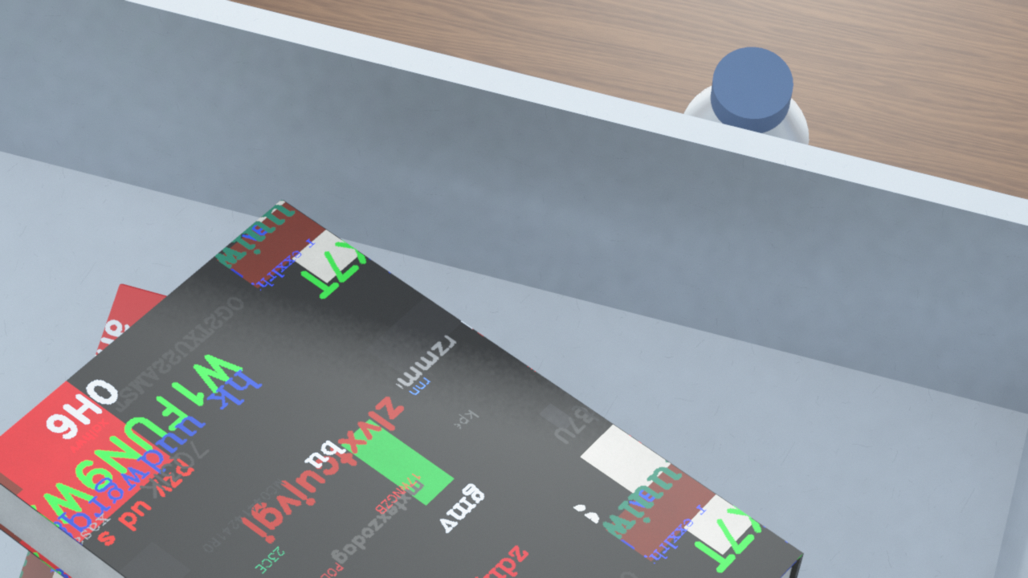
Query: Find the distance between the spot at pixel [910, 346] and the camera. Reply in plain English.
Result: Looks like 4.1 feet.
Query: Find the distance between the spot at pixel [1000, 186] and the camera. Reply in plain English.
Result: Looks like 7.5 feet.
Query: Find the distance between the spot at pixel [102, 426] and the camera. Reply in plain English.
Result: Looks like 3.7 feet.
